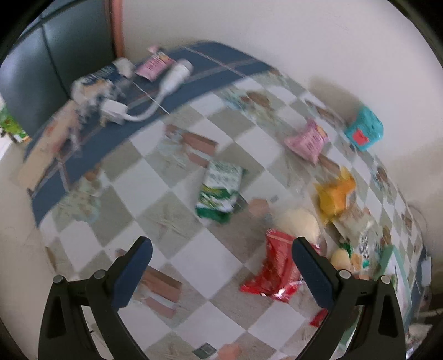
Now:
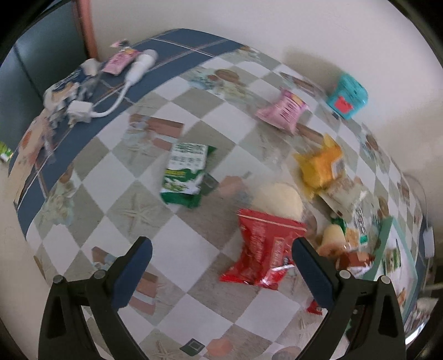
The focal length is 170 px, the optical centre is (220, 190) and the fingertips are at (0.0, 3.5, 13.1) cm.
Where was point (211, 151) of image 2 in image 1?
[244, 173]
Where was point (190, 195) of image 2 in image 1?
[224, 213]
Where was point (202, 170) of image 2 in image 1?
[237, 191]
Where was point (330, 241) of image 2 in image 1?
[337, 263]
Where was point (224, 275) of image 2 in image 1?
[244, 286]
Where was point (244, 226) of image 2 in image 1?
[270, 245]
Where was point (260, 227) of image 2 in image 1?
[283, 246]
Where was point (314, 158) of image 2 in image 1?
[331, 188]
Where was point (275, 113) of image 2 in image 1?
[302, 144]
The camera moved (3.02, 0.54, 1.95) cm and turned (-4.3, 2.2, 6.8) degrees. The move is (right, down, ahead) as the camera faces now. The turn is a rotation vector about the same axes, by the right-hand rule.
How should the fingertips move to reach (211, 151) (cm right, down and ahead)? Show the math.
Same point in image 1: (244, 173)
Lens distortion: small
Without the rotation = (244, 173) rotated by (4.3, -2.2, -6.8) degrees = (235, 158)
Disparity in x = 235 − 211 = 24 px
Pixels from centre = 235 − 220 = 15 px
Depth = (focal length × move right − pixels from centre × move ahead) ÷ disparity = (170 × 3.02 − 15 × 1.95) ÷ 24 = (513.4 − 29.25) ÷ 24 = 484.15 ÷ 24 = 20.2 cm
Right of the camera = (x − centre x) × depth ÷ focal length = (211 − 220) × 20.2 ÷ 170 = -1.1 cm
Down from the camera = (y − centre y) × depth ÷ focal length = (151 − 190) × 20.2 ÷ 170 = -4.6 cm
From the fingertips = (right, down, depth) − fingertips = (-1.1, -4.6, 20.2) − (0.0, 3.5, 13.1) = (-1.1, -8.1, 7.1) cm
Would the fingertips close on that exact spot? no
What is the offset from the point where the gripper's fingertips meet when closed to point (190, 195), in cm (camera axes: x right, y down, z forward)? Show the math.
Same point in image 1: (224, 213)
Lens distortion: small
Without the rotation = (224, 213) rotated by (4.3, -2.2, -6.8) degrees = (219, 200)
Disparity in x = 219 − 190 = 29 px
Pixels from centre = 219 − 220 = -1 px
Depth = (focal length × move right − pixels from centre × move ahead) ÷ disparity = (170 × 3.02 − (-1) × 1.95) ÷ 29 = (513.4 − (-1.95)) ÷ 29 = 515.35 ÷ 29 = 17.8 cm
Right of the camera = (x − centre x) × depth ÷ focal length = (190 − 220) × 17.8 ÷ 170 = -3.1 cm
Down from the camera = (y − centre y) × depth ÷ focal length = (195 − 190) × 17.8 ÷ 170 = 0.5 cm
From the fingertips = (right, down, depth) − fingertips = (-3.1, 0.5, 17.8) − (0.0, 3.5, 13.1) = (-3.1, -3.0, 4.7) cm
Would the fingertips close on that exact spot? no
